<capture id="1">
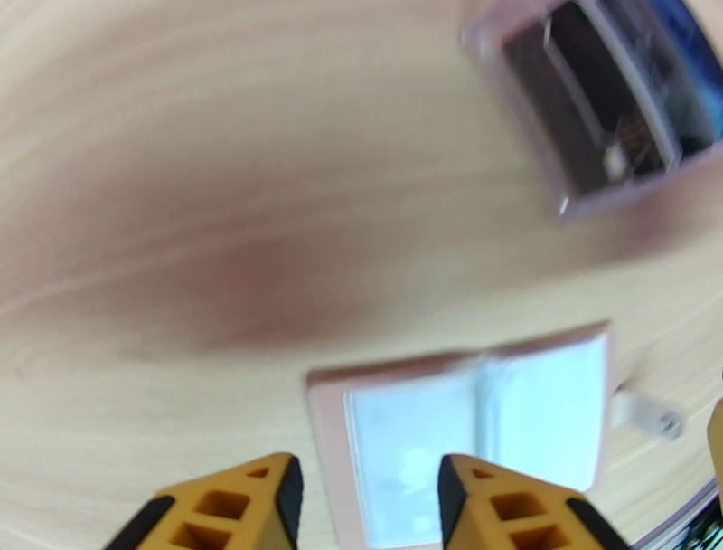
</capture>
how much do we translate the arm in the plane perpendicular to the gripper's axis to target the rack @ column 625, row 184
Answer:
Right by 11.2cm; up by 6.2cm.
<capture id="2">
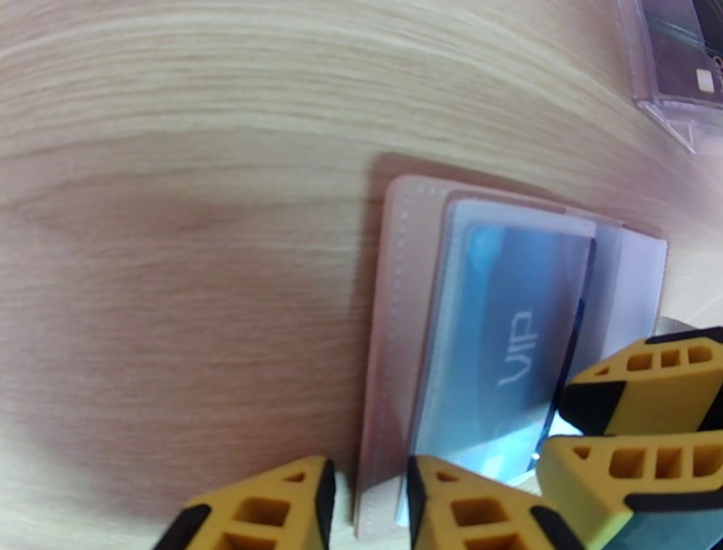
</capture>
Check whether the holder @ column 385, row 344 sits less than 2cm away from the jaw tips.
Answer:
No.
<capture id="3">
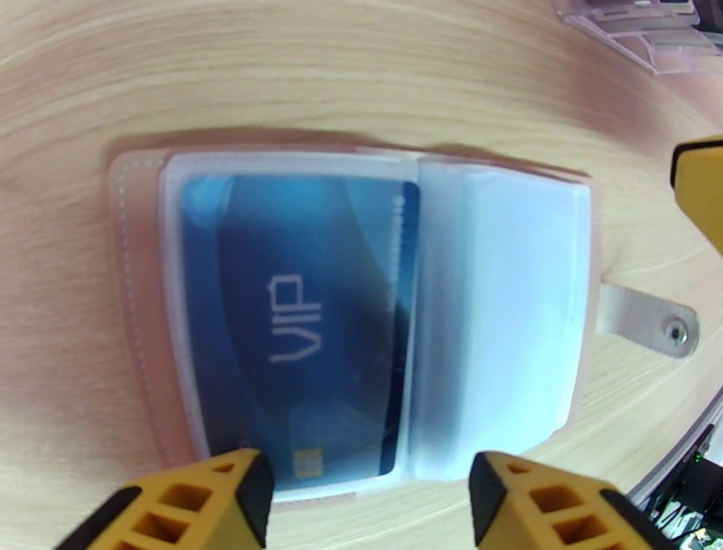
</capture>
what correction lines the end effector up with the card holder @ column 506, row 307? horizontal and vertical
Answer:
Right by 3.8cm; up by 3.1cm.
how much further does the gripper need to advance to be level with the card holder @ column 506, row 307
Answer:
3.0cm.
